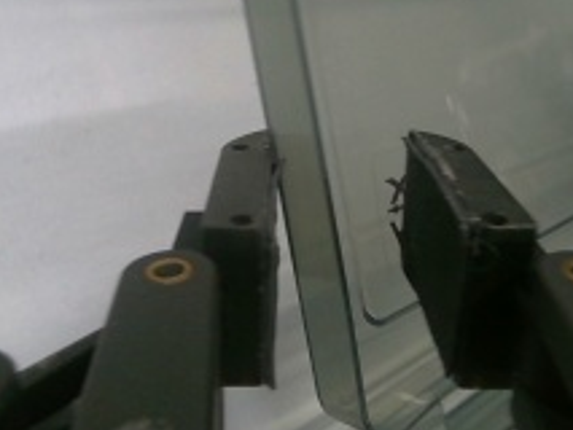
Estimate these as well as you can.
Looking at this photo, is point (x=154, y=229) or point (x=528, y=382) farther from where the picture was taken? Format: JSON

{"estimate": "point (x=154, y=229)"}

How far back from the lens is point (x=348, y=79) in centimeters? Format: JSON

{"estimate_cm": 17.2}

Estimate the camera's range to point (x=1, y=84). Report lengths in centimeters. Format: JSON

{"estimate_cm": 12.3}

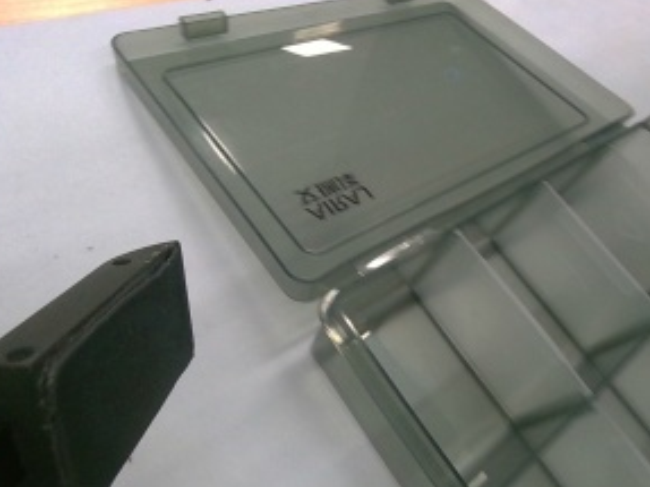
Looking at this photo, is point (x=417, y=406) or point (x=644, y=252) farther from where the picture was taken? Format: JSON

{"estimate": "point (x=644, y=252)"}

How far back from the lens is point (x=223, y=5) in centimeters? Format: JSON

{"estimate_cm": 24.4}

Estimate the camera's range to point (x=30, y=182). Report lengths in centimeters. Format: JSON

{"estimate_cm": 17.6}

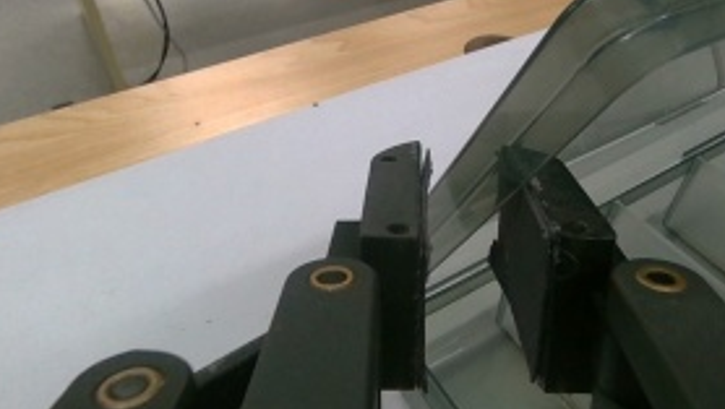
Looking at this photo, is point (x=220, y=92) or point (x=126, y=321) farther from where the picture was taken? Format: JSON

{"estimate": "point (x=220, y=92)"}

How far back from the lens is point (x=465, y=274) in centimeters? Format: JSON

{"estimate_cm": 18.4}

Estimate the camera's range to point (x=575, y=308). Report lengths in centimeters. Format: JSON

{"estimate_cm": 7.8}

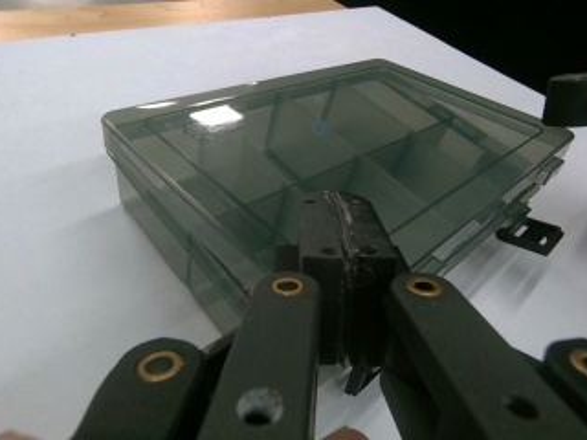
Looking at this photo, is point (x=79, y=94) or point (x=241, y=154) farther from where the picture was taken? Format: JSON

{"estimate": "point (x=79, y=94)"}

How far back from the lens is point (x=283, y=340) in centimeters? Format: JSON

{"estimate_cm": 6.0}

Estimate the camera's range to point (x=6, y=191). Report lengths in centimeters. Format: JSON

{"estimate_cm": 18.7}

